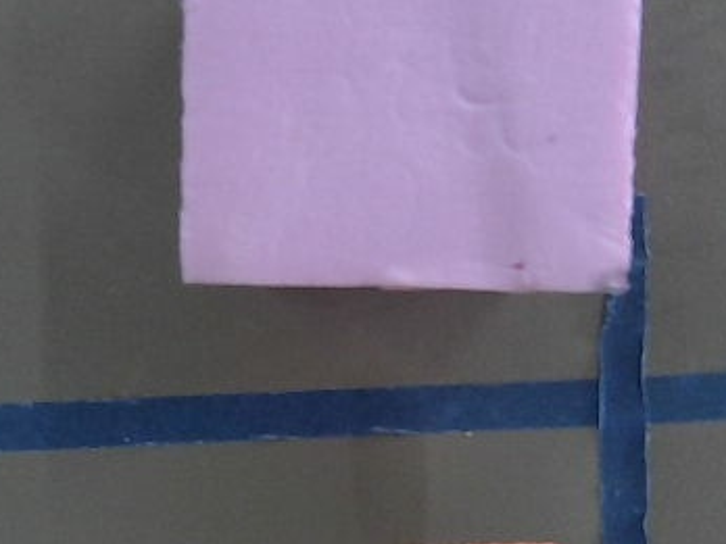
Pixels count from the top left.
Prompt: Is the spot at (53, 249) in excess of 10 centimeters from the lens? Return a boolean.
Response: True

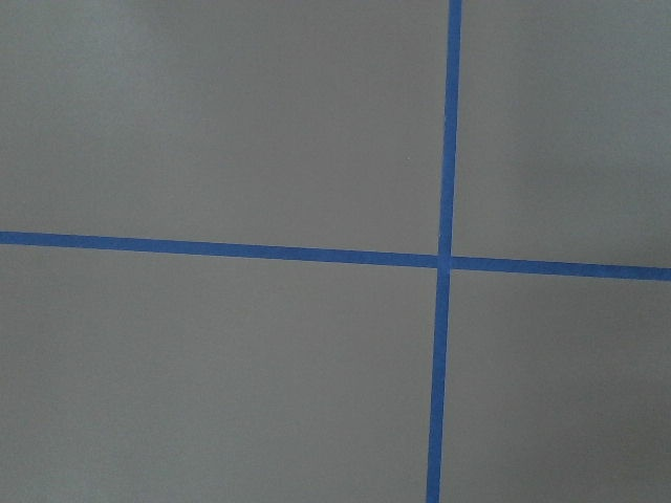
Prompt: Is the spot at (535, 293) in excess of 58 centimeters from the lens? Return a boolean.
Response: False

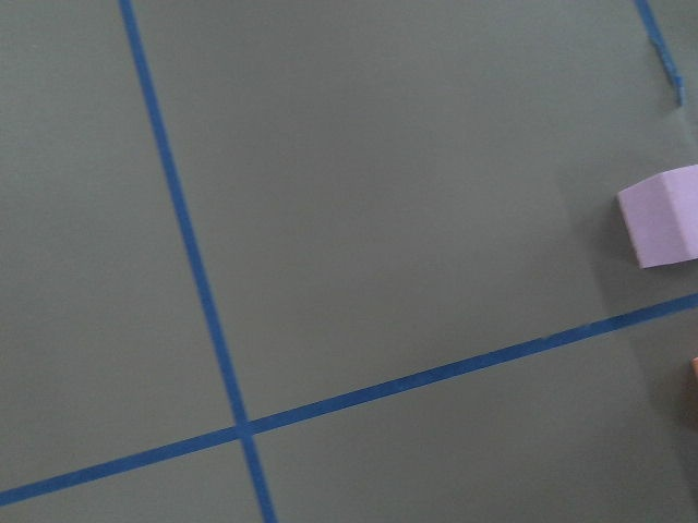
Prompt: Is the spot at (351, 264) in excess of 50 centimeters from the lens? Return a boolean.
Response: False

